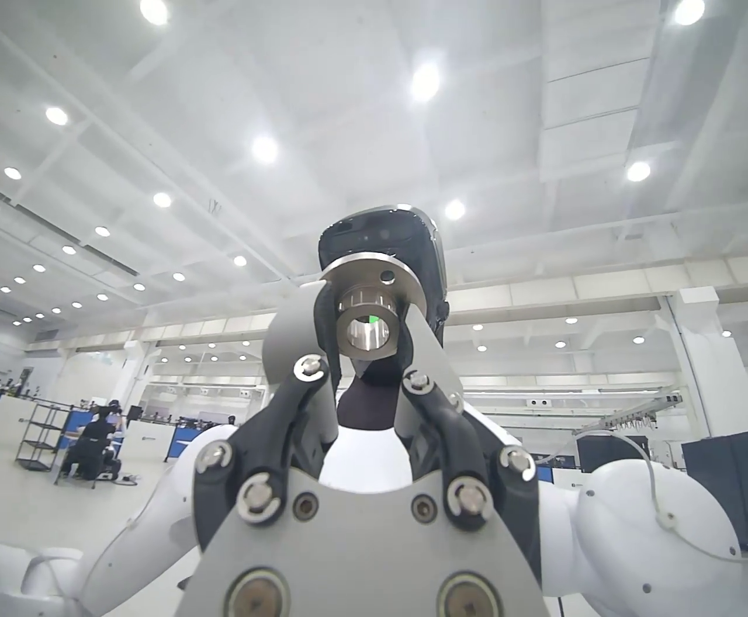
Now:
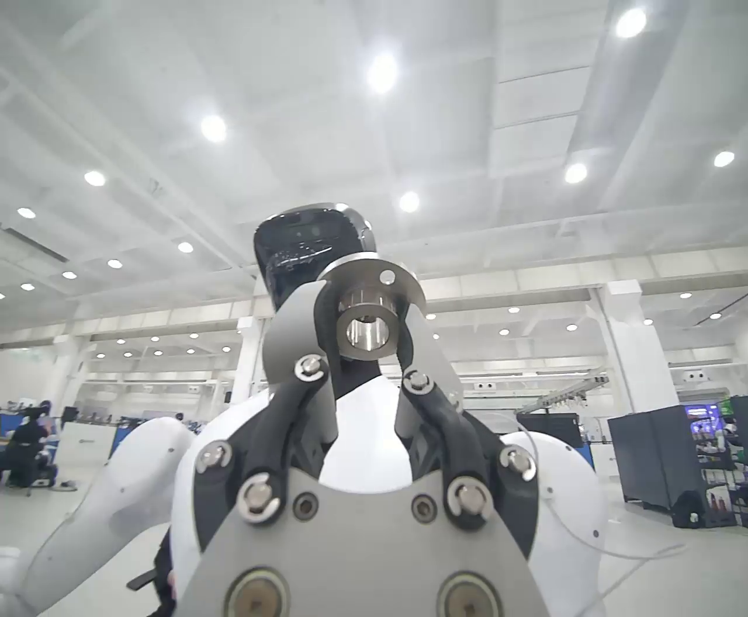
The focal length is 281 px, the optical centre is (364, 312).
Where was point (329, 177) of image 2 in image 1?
[374, 189]
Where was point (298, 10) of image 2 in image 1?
[343, 30]
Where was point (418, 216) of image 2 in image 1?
[465, 223]
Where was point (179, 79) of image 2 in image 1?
[235, 106]
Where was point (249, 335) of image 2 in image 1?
hidden
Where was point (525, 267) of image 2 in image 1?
[584, 274]
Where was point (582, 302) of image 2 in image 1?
[650, 311]
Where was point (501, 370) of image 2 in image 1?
[557, 386]
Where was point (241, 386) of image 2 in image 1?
hidden
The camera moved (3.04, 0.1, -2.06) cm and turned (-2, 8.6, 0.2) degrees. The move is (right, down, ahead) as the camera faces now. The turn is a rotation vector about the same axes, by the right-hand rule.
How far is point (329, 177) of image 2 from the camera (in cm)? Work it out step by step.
Same point in image 1: (374, 189)
Lens distortion: small
With the camera's turn undone = (374, 189) rotated by (2, -8.6, -0.2) degrees = (331, 176)
Disparity in x = 331 - 329 = 2 px, too small to triangulate
Depth by eye ≈ 444.1 cm
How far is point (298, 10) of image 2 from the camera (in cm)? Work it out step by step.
Same point in image 1: (343, 30)
Lens distortion: too large to triangulate
Depth by eye ≈ 276.0 cm
